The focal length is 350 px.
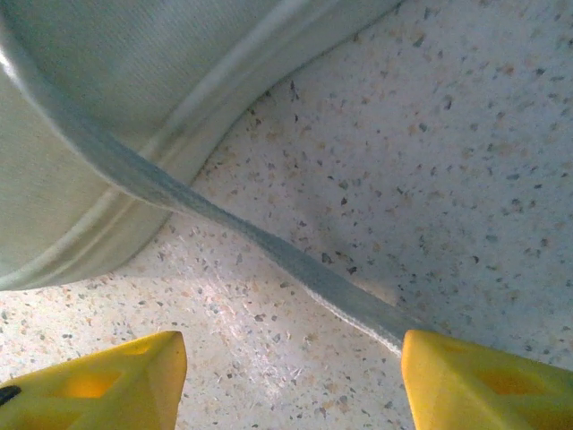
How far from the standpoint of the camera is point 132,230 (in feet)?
0.40

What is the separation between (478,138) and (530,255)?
4.1 cm

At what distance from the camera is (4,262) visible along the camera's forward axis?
3.68 inches

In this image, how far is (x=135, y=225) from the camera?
12.0cm

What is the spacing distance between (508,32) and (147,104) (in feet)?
0.36

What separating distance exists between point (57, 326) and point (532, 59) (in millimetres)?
207

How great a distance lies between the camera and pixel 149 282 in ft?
0.47

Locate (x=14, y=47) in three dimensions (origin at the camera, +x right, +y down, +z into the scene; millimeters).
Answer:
(-47, -30, 60)

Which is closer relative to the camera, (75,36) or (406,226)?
(75,36)

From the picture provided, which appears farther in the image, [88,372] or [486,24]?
[486,24]

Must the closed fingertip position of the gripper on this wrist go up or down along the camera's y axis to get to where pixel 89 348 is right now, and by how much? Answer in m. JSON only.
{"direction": "down", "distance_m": 0.022}

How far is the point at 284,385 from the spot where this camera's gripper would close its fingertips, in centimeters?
4.9

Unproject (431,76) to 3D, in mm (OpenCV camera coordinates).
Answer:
(46, -46, 113)

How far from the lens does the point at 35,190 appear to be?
0.269 ft

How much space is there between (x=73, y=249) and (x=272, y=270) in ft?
0.21

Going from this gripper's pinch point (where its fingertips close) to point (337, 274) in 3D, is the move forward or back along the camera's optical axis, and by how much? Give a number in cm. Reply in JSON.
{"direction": "forward", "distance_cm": 3.2}

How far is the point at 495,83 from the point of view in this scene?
0.11 meters

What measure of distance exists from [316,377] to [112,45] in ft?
0.40

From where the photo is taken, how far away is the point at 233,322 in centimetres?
13.5

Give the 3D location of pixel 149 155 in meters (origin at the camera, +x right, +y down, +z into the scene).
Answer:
(-0.038, -0.017, 0.097)

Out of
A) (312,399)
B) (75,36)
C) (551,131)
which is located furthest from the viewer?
(312,399)

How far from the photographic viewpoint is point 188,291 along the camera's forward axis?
0.454 feet

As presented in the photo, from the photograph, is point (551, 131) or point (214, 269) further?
point (214, 269)

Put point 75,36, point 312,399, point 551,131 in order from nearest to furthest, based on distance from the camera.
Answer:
point 75,36 → point 551,131 → point 312,399

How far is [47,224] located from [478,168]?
0.13 meters

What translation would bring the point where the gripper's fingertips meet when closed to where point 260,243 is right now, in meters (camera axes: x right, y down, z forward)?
(-0.011, -0.026, 0.034)

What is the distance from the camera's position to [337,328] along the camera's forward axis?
12.7 cm
